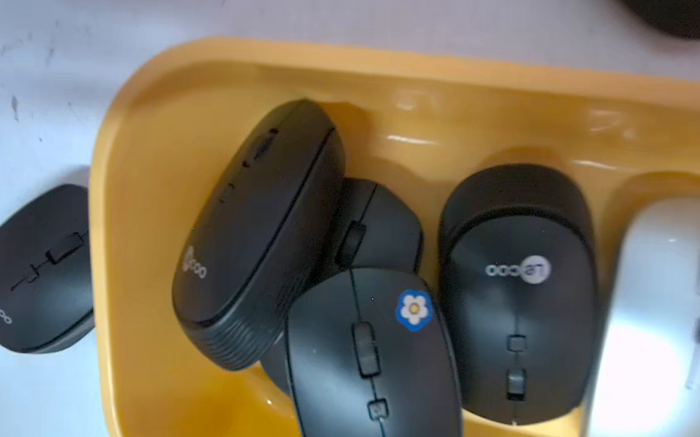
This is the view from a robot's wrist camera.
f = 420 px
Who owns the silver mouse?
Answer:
The photo doesn't show who owns the silver mouse, so I can't tell.
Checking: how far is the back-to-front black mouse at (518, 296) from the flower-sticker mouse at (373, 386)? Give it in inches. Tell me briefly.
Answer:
Around 2.3 inches.
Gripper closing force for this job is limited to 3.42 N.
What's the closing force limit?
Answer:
The closing force limit is 3.42 N.
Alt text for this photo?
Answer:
Computer mice piled in a yellow tray on a pale surface, seen from above.
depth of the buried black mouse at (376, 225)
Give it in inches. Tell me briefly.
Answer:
About 6.4 inches from the camera.
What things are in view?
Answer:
A yellow tray holding several black computer mice and a silver one, another black mouse outside it on a pale surface, and a dark object at the top right corner.
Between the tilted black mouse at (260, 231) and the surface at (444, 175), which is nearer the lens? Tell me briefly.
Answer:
The tilted black mouse at (260, 231).
